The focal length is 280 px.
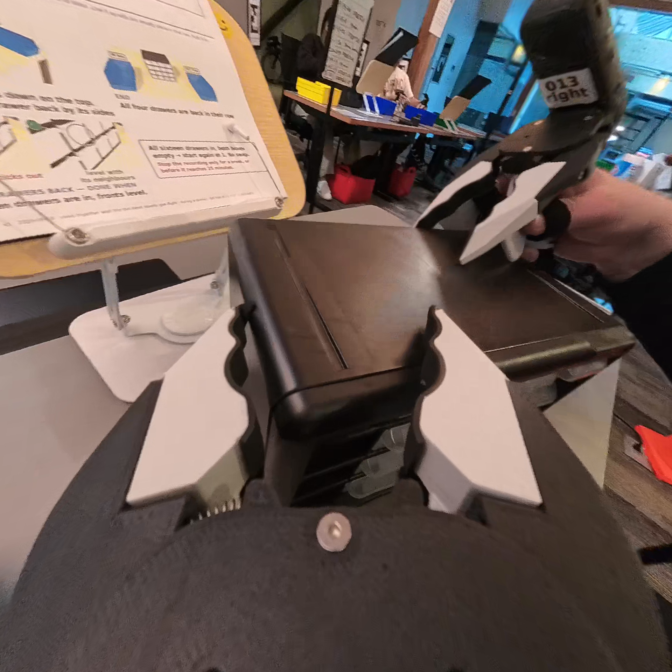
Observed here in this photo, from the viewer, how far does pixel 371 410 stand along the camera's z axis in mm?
116

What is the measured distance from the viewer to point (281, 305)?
0.136 meters

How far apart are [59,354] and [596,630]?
0.450 metres

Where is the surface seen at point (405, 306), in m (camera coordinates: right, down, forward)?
(0.039, -0.017, 0.160)

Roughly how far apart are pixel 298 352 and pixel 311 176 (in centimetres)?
274.7

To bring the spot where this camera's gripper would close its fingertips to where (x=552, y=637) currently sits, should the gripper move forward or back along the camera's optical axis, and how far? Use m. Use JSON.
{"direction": "back", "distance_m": 0.113}

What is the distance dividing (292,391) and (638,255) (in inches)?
13.36

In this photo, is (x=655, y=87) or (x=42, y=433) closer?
(x=42, y=433)

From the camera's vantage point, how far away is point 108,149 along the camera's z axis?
22.8 centimetres

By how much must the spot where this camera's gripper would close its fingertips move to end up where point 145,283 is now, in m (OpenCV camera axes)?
(-0.292, -0.065, 0.280)

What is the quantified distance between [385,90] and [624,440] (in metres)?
3.322

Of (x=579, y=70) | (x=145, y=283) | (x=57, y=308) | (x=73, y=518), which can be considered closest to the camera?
(x=73, y=518)

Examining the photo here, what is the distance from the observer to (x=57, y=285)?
1.275 ft

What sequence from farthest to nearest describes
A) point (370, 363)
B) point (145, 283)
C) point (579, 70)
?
point (145, 283), point (579, 70), point (370, 363)

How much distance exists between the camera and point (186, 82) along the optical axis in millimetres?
277

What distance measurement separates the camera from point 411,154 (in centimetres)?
342.0

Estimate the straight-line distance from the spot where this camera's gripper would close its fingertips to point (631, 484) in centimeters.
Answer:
179.4

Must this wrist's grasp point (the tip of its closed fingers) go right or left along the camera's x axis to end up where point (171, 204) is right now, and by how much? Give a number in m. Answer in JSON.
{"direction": "left", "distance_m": 0.148}

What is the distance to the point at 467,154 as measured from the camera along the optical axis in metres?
4.082

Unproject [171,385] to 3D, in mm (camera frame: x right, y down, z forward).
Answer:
(-49, 15, 85)

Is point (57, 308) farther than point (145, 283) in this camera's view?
No

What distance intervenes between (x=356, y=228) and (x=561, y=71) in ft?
0.632

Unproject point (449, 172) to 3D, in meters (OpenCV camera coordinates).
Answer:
(1.638, -2.364, 4.065)

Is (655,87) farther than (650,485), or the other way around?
(655,87)

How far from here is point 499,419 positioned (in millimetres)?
74

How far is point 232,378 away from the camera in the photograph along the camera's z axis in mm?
92
